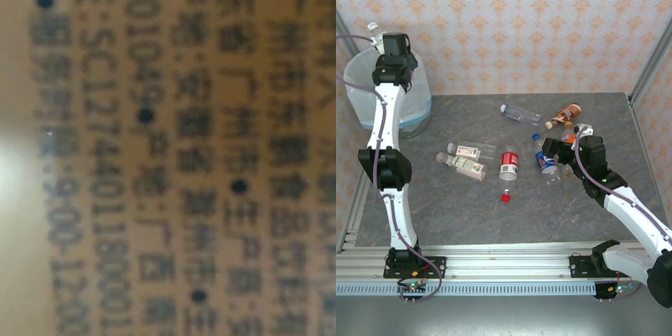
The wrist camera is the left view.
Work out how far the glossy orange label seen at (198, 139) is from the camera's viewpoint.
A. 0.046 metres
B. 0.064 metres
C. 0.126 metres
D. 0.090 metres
B
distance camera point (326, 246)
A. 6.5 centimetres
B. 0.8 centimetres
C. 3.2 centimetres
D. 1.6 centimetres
A
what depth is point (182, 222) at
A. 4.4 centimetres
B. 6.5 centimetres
B
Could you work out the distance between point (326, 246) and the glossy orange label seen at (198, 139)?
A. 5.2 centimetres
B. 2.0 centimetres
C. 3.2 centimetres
B
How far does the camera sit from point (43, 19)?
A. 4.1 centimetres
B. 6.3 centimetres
B
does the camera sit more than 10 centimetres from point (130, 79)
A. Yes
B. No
B
